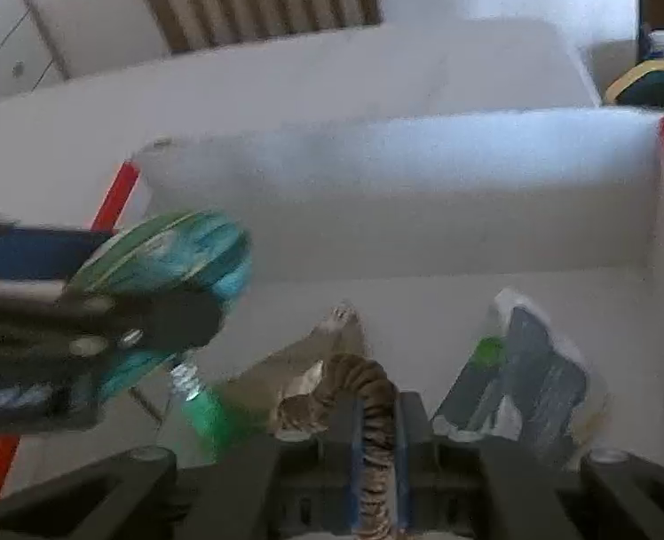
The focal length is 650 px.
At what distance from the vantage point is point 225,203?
36.0 cm

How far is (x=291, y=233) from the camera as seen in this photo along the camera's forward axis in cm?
36.9

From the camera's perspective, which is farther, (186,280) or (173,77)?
(173,77)

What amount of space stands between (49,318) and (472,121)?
215 mm

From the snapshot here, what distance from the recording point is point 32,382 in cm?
12.2

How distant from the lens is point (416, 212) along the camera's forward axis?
0.342m

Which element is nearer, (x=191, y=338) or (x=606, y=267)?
(x=191, y=338)

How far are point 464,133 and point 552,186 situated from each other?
2.08 inches

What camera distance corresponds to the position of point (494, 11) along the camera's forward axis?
4.121 ft

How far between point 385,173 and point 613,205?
0.117 metres

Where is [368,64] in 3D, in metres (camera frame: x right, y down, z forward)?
(0.030, -0.173, 0.541)

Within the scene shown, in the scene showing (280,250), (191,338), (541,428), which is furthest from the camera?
(280,250)

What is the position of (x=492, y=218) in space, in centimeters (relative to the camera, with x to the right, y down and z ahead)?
(8.3, -2.6, 33.6)

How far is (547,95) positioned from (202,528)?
457mm

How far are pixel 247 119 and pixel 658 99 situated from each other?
964mm

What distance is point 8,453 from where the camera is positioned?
0.243m

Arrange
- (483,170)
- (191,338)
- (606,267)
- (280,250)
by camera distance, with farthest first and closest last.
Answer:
(280,250)
(606,267)
(483,170)
(191,338)

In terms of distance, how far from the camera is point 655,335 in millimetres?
311

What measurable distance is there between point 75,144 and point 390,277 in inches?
14.28

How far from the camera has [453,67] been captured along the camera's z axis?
1.674 ft

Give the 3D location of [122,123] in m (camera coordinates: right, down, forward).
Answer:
(-0.195, -0.134, 0.583)

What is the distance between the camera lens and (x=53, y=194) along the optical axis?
54.2 cm

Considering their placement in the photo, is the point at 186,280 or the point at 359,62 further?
the point at 359,62
